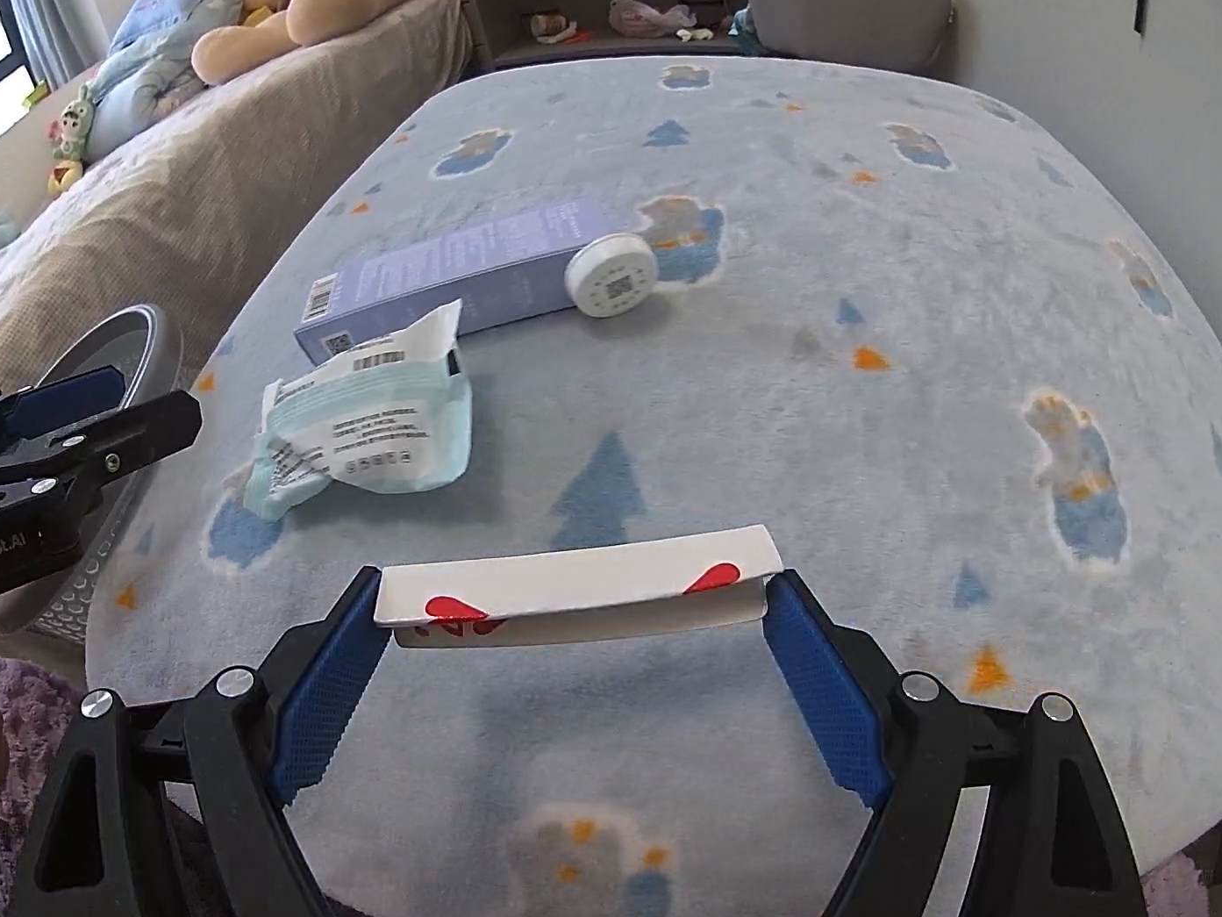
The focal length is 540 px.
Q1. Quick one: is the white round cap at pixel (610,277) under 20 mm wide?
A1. Nope

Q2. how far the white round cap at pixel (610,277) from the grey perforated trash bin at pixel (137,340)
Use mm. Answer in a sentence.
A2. Measured point to point, the white round cap at pixel (610,277) and the grey perforated trash bin at pixel (137,340) are 377 mm apart.

